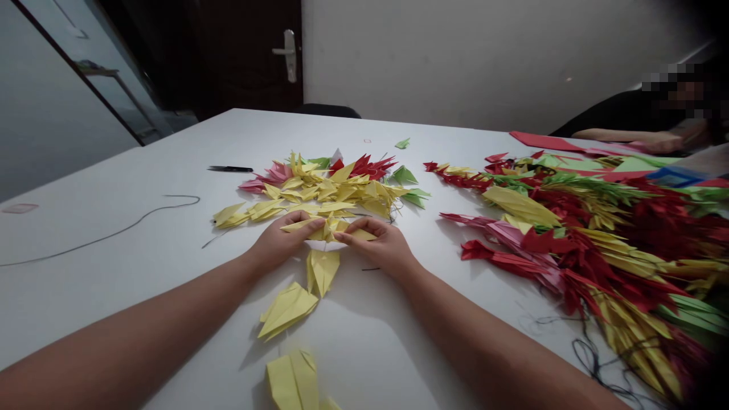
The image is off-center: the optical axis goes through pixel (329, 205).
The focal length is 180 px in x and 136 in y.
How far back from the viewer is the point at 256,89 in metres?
1.226

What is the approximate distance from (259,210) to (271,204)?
0.024m

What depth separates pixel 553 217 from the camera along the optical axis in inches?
11.75

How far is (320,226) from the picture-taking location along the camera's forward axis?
240 millimetres

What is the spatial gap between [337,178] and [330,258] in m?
0.222

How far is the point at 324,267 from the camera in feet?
0.756

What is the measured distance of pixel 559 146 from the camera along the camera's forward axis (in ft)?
2.505

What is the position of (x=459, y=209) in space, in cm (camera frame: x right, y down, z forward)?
(26.7, 1.0, 37.0)

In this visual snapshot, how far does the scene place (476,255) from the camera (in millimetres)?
282

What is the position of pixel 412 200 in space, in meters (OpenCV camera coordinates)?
(0.174, -0.015, 0.379)

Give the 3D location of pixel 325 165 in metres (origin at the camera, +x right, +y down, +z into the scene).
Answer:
(-0.011, -0.131, 0.443)

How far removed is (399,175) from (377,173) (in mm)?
60

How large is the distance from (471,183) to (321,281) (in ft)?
1.443

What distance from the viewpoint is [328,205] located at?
33.5 cm

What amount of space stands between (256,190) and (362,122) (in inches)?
26.76

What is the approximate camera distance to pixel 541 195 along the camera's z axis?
0.360 metres

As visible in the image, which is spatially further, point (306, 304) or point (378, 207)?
point (378, 207)

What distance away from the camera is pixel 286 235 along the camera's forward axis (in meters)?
0.219

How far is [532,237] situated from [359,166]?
335mm
